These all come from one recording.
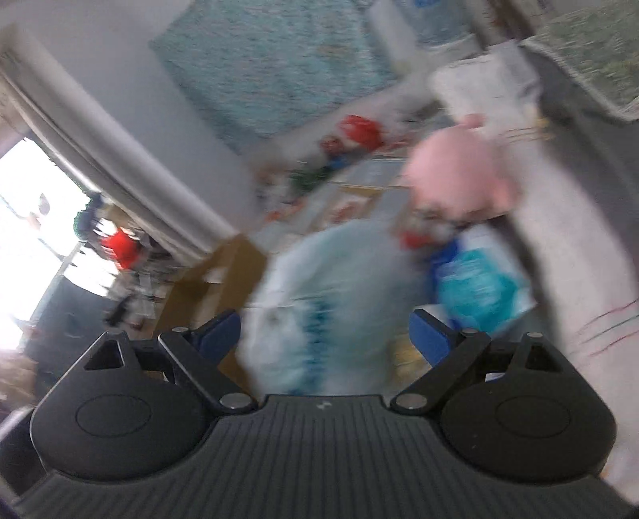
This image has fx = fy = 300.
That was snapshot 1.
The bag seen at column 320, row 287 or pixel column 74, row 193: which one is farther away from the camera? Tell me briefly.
Pixel column 74, row 193 is deeper.
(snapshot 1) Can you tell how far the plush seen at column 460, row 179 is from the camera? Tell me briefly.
Its depth is about 0.8 feet.
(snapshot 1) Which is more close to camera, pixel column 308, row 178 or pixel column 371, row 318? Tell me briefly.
That would be pixel column 371, row 318.
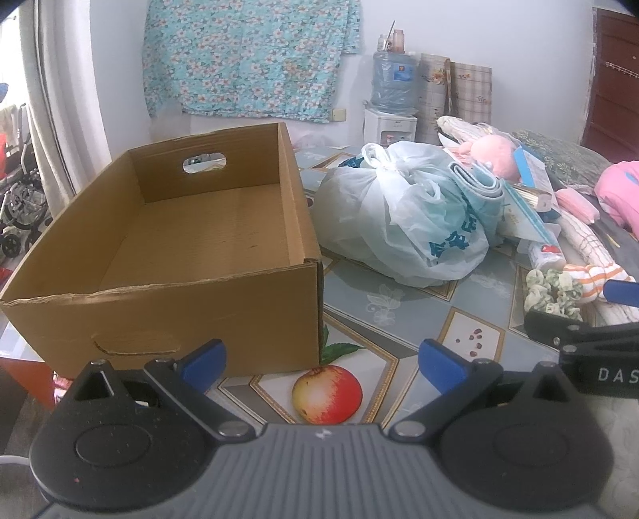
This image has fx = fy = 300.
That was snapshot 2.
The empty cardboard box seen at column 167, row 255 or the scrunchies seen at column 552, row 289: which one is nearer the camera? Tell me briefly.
Should be the scrunchies.
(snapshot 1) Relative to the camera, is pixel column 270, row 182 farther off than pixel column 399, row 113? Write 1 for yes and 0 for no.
1
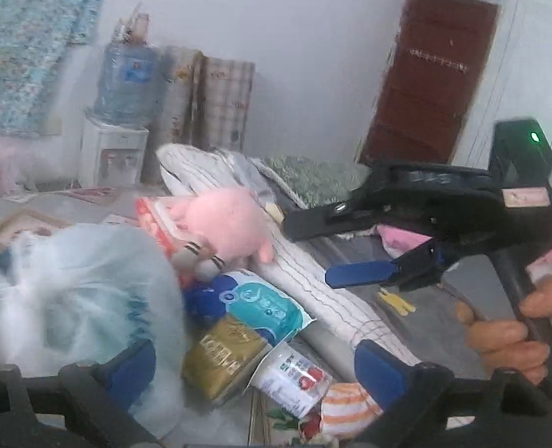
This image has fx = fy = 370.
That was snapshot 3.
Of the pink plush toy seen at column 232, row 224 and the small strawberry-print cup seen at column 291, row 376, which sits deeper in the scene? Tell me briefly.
The pink plush toy, I'd say.
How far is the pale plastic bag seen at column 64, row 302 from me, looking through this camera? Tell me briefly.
It's about 0.7 feet away.
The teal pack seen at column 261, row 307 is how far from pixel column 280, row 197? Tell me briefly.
I'd say 1.1 feet.
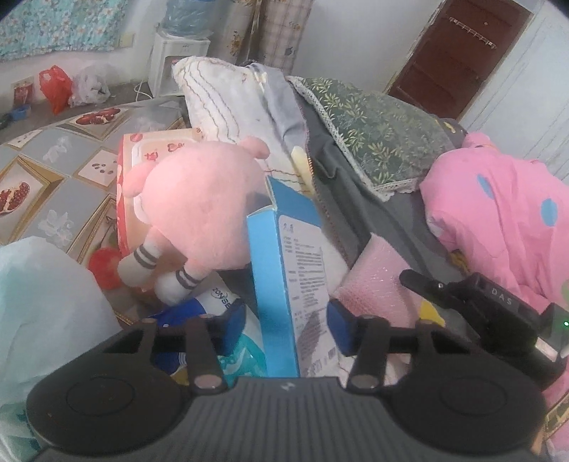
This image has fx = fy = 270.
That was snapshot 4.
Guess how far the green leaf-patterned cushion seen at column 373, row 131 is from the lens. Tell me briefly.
It's 1.2 feet away.
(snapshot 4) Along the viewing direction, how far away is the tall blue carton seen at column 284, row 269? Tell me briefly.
0.4 feet or so.
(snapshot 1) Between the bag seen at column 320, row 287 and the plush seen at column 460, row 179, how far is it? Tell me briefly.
roughly 0.5 feet
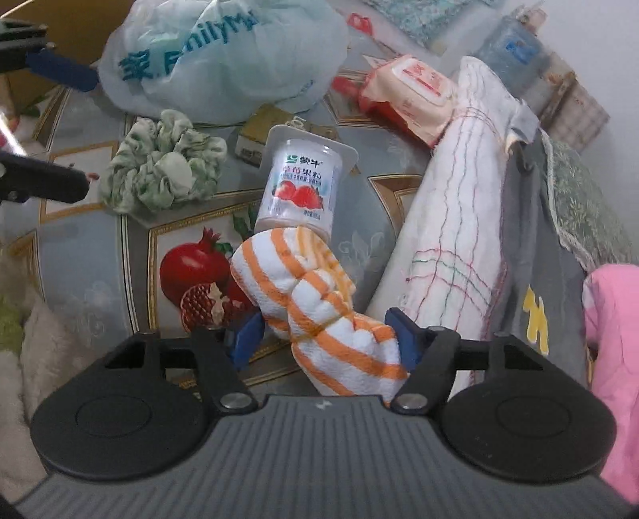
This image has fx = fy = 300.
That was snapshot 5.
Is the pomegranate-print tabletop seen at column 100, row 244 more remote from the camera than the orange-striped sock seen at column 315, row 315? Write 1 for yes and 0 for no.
1
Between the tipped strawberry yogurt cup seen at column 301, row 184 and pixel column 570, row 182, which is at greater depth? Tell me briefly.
My answer is pixel column 570, row 182.
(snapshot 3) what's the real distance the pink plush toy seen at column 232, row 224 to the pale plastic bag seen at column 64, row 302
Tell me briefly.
About 0.7 feet apart.
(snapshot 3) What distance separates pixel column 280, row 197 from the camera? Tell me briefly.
Its depth is about 2.2 feet.
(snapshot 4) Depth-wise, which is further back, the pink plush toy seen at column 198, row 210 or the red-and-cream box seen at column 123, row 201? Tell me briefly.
The red-and-cream box is the more distant one.
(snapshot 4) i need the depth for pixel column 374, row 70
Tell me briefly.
Looks like 5.9 feet.
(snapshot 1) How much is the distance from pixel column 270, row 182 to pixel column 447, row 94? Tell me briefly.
About 5.3 feet, straight-line.
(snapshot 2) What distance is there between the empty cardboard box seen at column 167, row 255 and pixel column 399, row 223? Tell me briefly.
The distance is about 0.9 feet.
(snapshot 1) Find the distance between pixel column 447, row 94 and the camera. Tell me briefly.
1.3 feet from the camera.
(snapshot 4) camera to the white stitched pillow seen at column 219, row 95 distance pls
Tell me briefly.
Maybe 0.9 feet.
